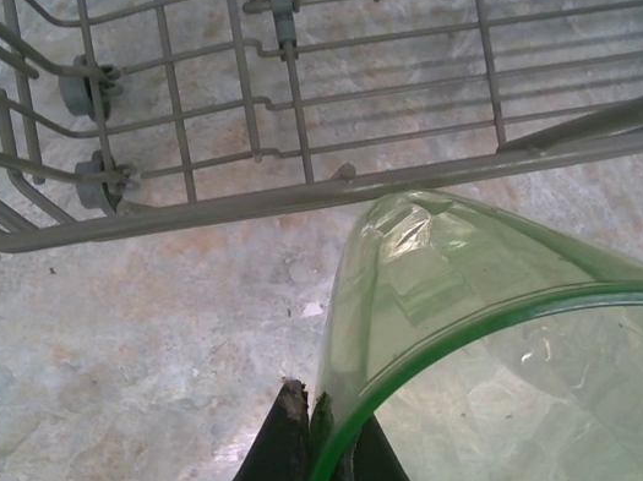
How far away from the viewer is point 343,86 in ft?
0.951

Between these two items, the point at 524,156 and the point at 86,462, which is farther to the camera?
the point at 86,462

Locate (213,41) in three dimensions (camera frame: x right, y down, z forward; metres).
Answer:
(-0.064, -0.118, 0.282)

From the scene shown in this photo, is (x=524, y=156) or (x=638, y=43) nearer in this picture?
(x=524, y=156)

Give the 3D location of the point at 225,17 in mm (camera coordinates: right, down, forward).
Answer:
(-57, -133, 283)

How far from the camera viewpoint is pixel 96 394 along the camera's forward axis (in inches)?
10.91

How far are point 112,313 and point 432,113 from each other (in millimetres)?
227

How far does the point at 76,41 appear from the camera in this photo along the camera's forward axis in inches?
10.88

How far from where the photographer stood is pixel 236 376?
0.284m

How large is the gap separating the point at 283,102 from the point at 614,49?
0.698 ft

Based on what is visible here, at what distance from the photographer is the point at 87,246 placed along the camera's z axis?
0.909ft

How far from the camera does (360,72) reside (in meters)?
0.291

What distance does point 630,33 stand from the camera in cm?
30.5

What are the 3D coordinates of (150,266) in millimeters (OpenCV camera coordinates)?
(-101, 15, 280)

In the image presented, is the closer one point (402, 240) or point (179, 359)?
point (402, 240)

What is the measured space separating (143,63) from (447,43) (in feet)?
0.602

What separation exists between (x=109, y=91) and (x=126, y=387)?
17.1 centimetres

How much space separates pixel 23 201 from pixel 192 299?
11.4cm

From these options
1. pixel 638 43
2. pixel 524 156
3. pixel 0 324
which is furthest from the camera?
pixel 638 43

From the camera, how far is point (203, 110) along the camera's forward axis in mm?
282

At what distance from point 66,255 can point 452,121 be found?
9.61 inches

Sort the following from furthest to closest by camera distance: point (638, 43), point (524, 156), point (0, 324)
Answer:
point (638, 43) → point (0, 324) → point (524, 156)

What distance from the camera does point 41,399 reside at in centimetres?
27.5
